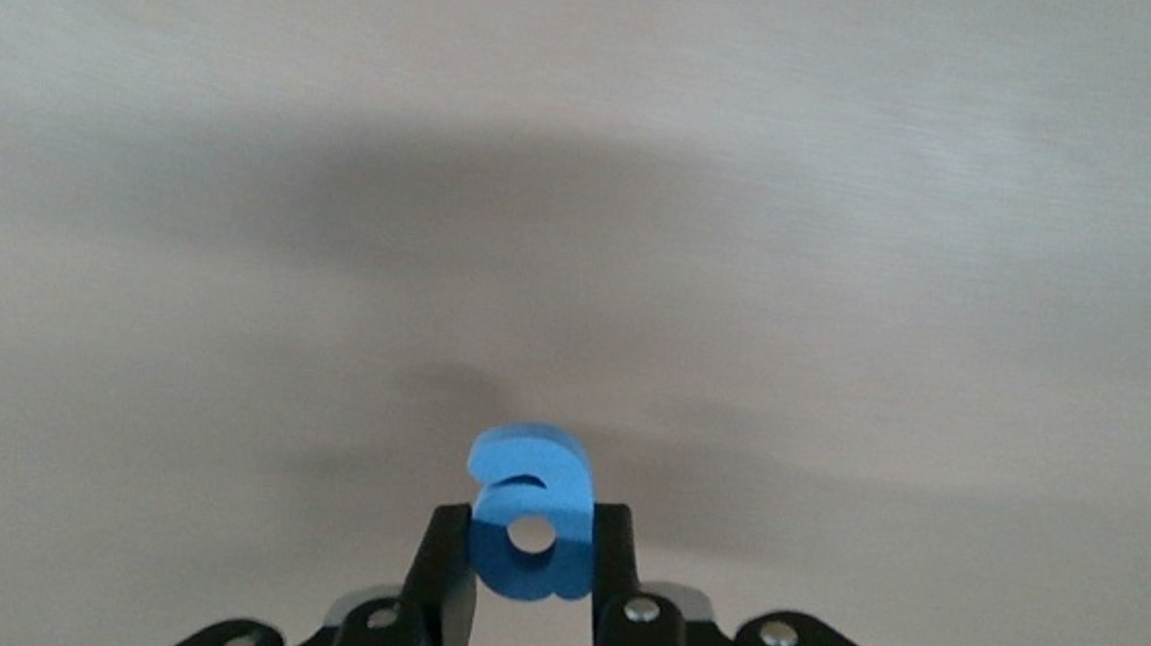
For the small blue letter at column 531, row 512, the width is 0.8 inches.
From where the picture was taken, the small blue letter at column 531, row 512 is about 5.5 inches away.
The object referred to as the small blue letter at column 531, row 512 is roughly 1.3 inches long.
